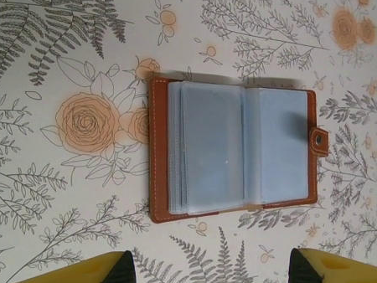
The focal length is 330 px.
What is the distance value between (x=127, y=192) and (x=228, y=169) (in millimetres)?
77

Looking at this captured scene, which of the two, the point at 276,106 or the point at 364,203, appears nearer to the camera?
the point at 276,106

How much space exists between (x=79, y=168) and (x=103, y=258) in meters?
0.139

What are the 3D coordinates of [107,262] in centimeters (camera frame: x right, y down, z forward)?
(-2.0, 3.0, 8.2)

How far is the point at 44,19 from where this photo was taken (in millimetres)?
207

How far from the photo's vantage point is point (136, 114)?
0.233m

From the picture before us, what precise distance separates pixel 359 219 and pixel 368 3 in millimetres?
251

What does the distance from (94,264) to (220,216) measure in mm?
192

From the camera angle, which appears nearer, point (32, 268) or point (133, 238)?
point (32, 268)

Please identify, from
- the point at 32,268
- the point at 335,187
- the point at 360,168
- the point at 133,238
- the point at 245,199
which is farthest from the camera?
the point at 360,168

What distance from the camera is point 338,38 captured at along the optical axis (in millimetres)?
342

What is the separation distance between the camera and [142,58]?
0.237 m

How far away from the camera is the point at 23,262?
7.78 inches

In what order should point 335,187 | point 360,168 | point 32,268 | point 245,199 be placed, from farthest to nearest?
point 360,168
point 335,187
point 245,199
point 32,268

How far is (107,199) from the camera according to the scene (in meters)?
0.222

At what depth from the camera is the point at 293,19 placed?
31.0 centimetres

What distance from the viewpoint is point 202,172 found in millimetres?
239

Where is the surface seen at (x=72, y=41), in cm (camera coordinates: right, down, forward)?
(-7.5, -6.4, 21.4)

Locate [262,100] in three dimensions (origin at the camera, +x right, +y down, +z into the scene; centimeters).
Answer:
(6.1, -3.3, 26.6)

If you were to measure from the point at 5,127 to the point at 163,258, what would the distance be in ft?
0.451

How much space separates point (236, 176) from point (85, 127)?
0.117m

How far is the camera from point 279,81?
0.299 m

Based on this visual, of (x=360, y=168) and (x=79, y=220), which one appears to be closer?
(x=79, y=220)
